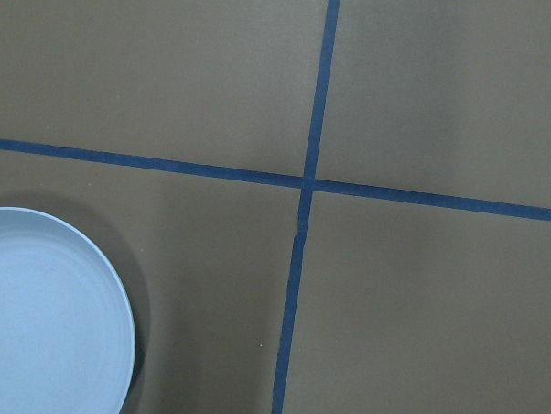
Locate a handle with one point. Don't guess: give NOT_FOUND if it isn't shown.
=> NOT_FOUND
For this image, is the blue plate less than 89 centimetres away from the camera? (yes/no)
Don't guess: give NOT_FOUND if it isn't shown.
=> yes
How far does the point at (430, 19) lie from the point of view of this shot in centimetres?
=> 36.6 centimetres
